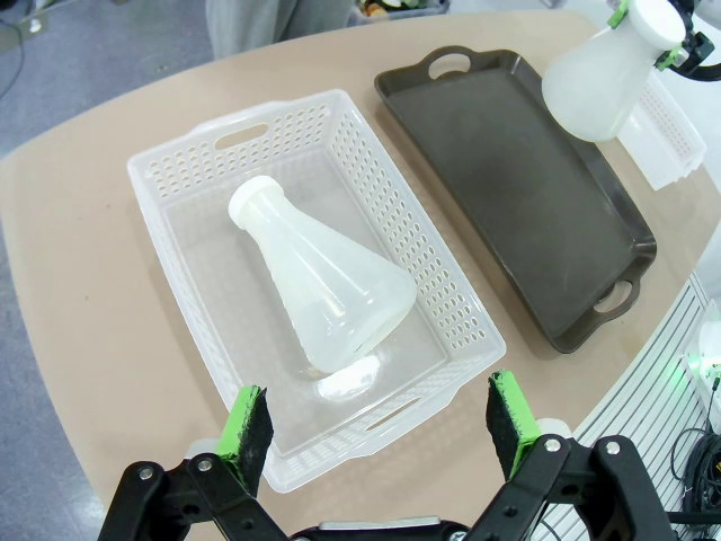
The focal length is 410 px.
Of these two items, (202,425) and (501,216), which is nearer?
(202,425)

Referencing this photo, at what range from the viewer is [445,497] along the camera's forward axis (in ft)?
1.12

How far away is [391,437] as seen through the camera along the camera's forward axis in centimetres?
27.5

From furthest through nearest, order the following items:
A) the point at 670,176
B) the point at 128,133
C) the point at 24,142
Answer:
the point at 24,142 > the point at 670,176 > the point at 128,133

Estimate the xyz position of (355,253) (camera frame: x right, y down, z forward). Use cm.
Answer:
(-0.4, -1.8, 32.3)

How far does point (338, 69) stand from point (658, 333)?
2.403ft

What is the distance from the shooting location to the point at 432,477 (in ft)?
1.14

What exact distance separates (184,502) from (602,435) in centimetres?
66.9

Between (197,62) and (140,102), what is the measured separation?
4.423 feet

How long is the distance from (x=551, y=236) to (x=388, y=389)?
0.914 ft

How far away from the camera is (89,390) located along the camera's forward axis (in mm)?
298

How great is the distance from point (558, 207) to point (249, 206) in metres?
0.38

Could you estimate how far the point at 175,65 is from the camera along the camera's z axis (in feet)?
4.73

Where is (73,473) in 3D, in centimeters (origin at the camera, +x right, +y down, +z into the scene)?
(-87.8, 60.8, 92.2)

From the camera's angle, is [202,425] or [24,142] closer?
[202,425]

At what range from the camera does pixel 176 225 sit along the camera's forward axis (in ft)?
1.19

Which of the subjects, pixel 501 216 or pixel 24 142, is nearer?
pixel 501 216

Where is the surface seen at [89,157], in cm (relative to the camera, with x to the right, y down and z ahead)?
(-29.5, -12.9, 36.3)

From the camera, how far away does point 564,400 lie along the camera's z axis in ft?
1.32

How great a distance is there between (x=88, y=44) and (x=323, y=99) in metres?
1.85

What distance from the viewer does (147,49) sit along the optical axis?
1441 millimetres

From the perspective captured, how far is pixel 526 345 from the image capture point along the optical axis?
41.2 cm

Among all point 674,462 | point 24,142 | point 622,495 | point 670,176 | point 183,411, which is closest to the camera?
point 622,495
